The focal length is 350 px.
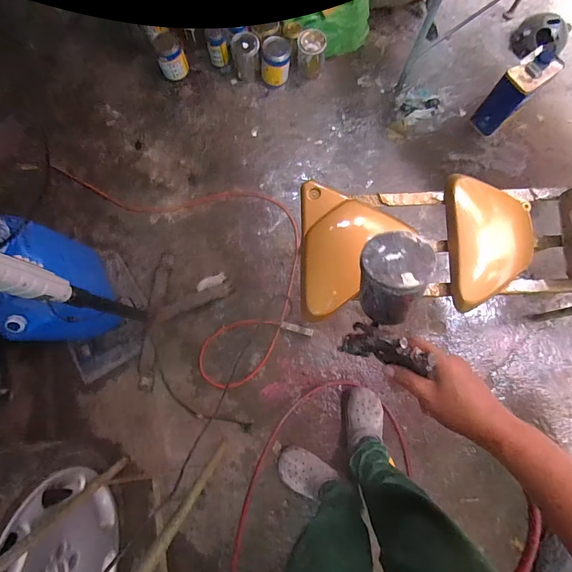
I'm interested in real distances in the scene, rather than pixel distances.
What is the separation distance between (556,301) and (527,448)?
1039 mm

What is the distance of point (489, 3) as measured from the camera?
4.335 ft

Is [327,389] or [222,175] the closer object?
[327,389]

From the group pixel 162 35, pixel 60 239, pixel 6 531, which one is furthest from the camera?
pixel 162 35

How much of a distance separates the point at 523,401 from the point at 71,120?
190.4cm

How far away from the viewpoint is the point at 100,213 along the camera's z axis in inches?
50.43

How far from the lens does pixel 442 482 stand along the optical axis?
1118 mm

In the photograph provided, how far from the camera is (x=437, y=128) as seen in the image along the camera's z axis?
1343mm

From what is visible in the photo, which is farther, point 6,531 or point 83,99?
point 83,99

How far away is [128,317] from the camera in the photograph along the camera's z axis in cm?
114.8

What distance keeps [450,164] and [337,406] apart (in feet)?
3.11

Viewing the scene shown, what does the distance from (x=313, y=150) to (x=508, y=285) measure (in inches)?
36.11

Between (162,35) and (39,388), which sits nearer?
(39,388)

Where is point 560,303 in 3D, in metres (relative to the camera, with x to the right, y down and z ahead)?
(0.912, 0.058, 1.173)

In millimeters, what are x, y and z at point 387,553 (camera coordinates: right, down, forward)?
(207, 544, 719)

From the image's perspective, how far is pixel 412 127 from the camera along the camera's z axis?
4.342 ft

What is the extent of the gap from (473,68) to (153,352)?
1602mm

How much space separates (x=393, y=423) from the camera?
3.788 ft

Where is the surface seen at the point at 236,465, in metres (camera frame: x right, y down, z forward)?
(-0.156, 0.561, 1.108)

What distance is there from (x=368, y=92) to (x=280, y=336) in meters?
0.98

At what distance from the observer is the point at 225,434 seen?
3.677 ft

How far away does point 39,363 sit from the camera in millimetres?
1100

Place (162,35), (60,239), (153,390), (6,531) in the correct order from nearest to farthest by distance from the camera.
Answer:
(6,531)
(60,239)
(153,390)
(162,35)
